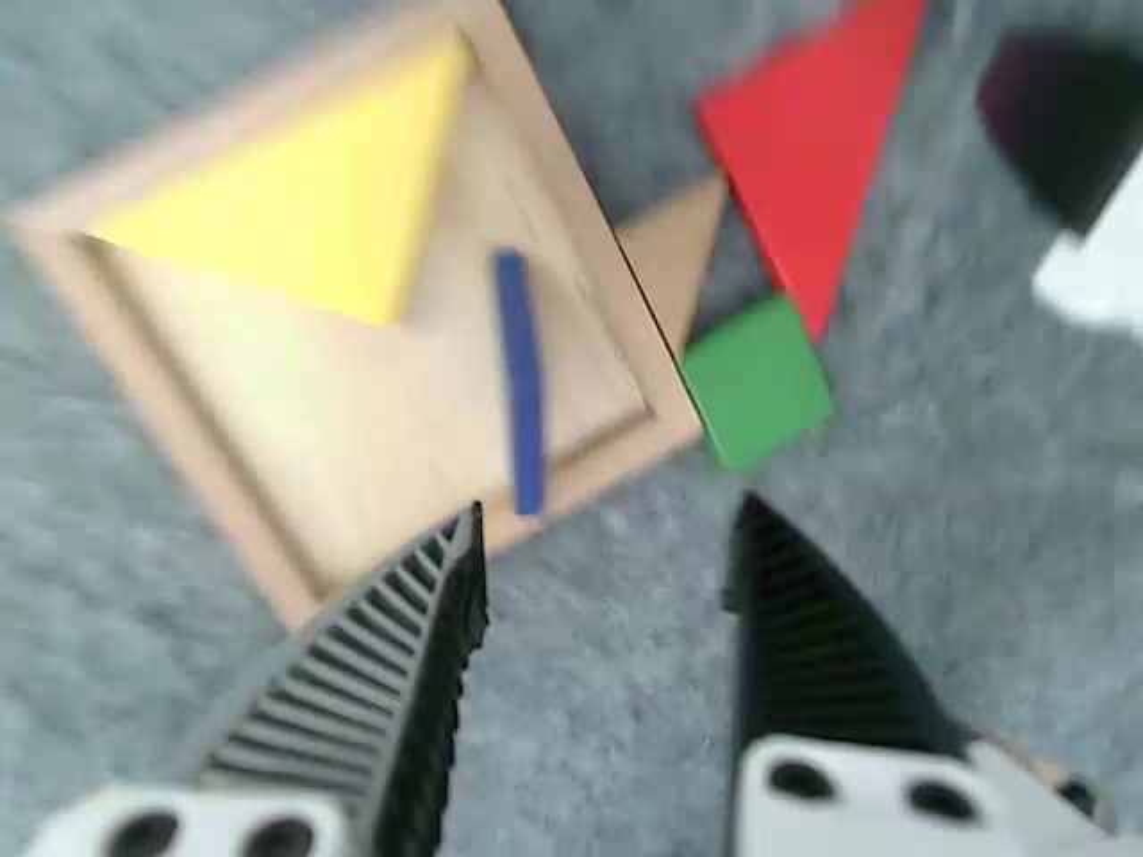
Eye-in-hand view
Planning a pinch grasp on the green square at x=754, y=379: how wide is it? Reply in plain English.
Edge to edge, the green square at x=754, y=379 spans 3cm.
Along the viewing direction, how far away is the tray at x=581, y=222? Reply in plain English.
The range from the camera to the tray at x=581, y=222 is 21cm.
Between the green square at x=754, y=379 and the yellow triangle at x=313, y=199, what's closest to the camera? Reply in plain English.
Between the yellow triangle at x=313, y=199 and the green square at x=754, y=379, the nearer to the camera turns out to be the yellow triangle.
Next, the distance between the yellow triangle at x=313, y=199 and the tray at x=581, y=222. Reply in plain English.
The tray at x=581, y=222 lies at a distance from the yellow triangle at x=313, y=199 of about 7cm.
